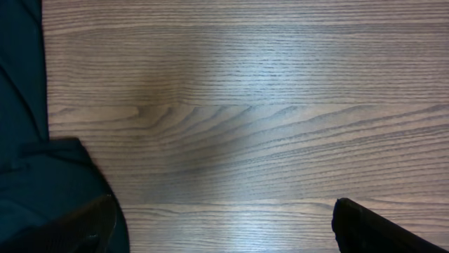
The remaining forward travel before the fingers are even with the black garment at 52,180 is 13.9 centimeters.
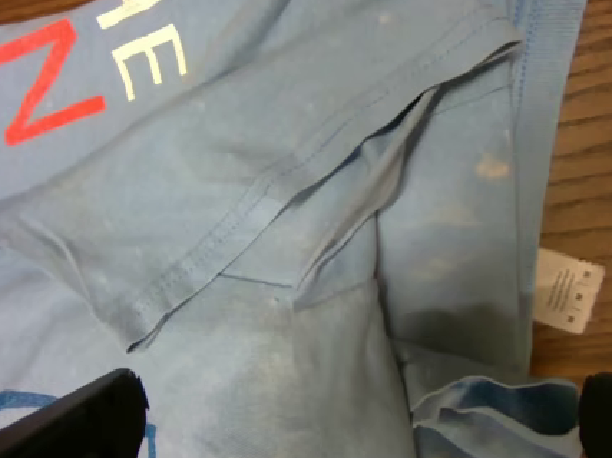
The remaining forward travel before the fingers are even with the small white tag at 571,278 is 7.4 centimeters.
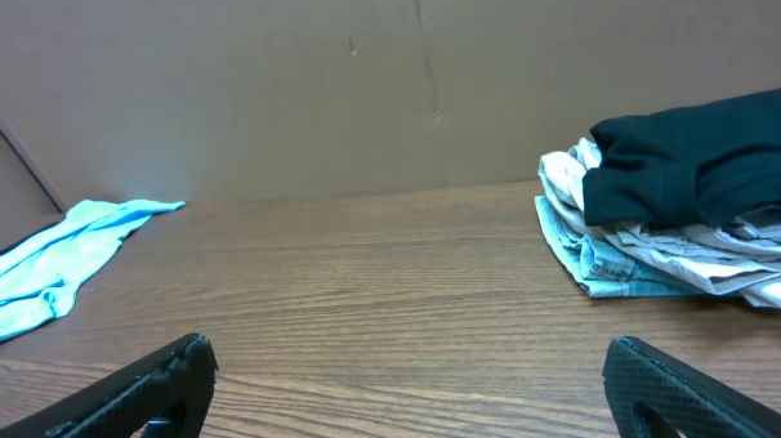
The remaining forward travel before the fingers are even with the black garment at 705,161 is 21.5 centimeters.
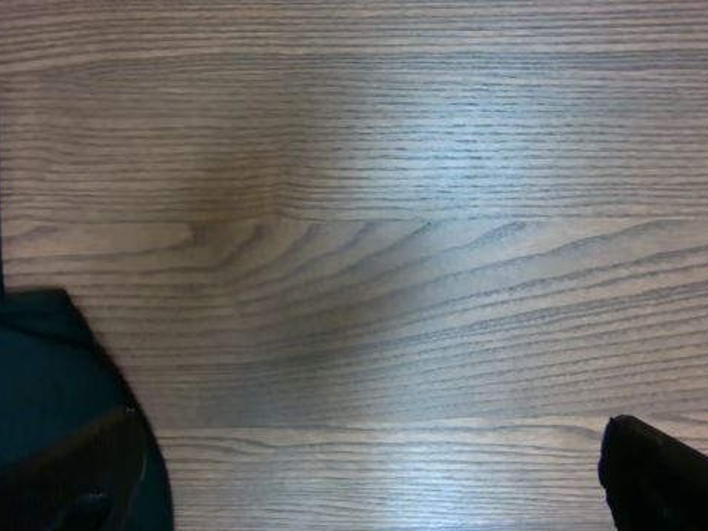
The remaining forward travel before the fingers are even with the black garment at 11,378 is 13.8 centimeters.
